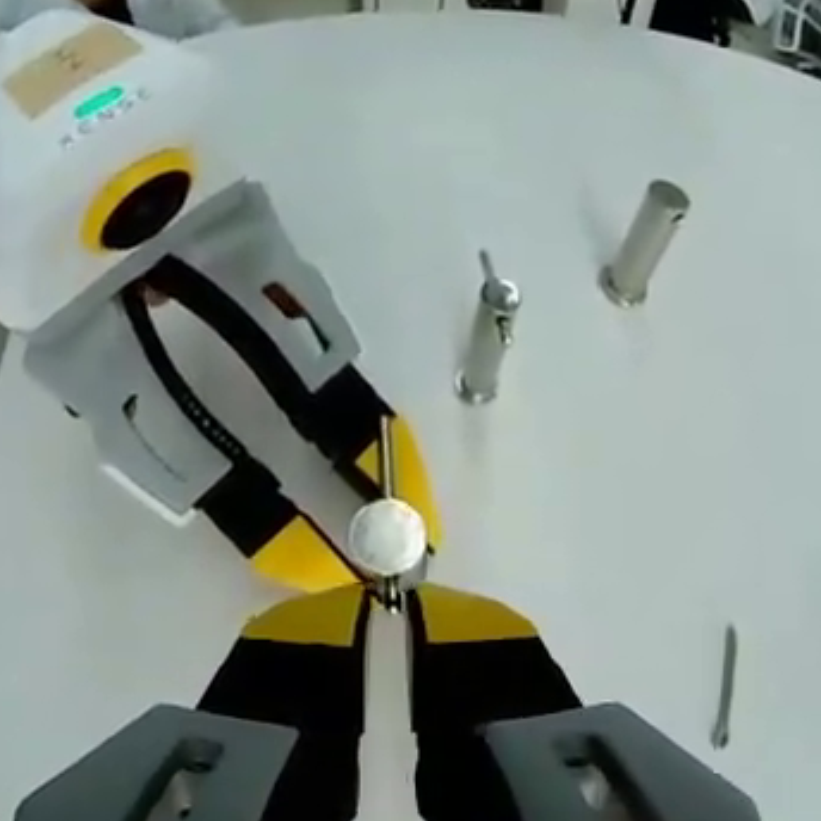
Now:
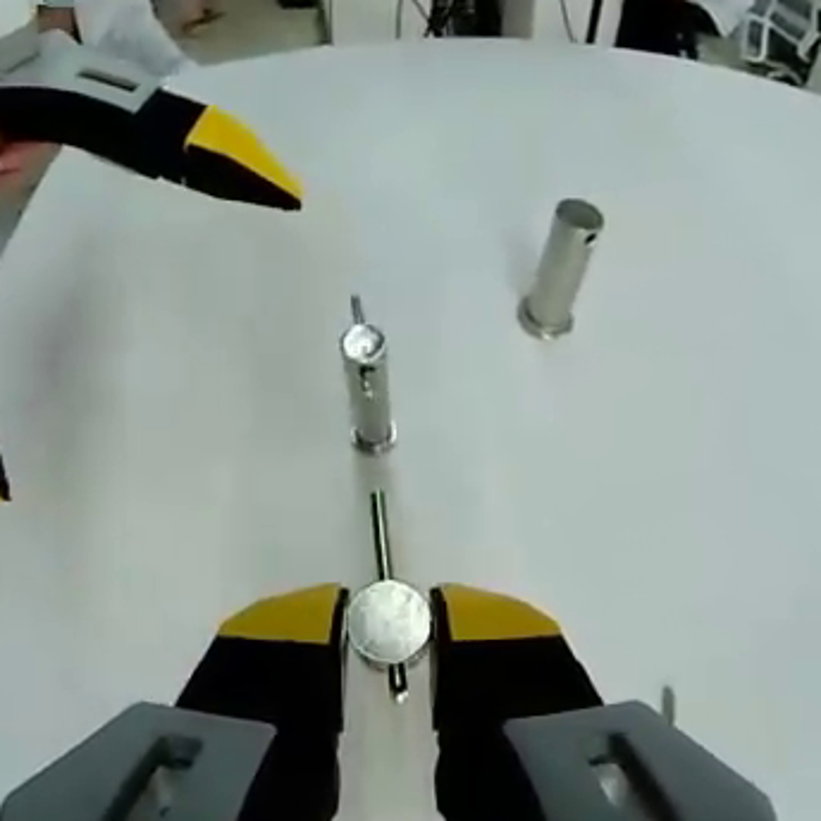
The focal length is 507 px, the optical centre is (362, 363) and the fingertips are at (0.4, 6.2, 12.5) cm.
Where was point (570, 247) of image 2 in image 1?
[658, 224]
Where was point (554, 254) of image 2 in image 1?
[642, 229]
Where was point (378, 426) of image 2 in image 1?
[483, 376]
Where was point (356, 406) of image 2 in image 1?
[470, 356]
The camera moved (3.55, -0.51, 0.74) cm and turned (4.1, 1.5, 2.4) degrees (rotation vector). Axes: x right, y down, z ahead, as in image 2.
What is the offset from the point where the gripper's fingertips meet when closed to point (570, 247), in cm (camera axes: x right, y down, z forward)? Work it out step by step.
Match in image 1: (658, 224)
Lens distortion: too large to triangulate
Depth ≈ 17.7 cm
Right of the camera ≈ 7.9 cm
Down from the camera ≈ -4.4 cm
From the fingertips = (right, down, depth) − fingertips = (7.9, -4.4, 17.7) − (0.4, 6.2, 12.5) = (7.5, -10.6, 5.2) cm
Would the fingertips close on that exact spot? no
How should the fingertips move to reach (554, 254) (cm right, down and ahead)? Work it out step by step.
Match in image 1: (642, 229)
Lens distortion: too large to triangulate
Depth ≈ 18.5 cm
Right of the camera ≈ 7.5 cm
Down from the camera ≈ -4.3 cm
From the fingertips = (right, down, depth) − fingertips = (7.5, -4.3, 18.5) − (0.4, 6.2, 12.5) = (7.1, -10.5, 6.0) cm
Would the fingertips close on that exact spot? no
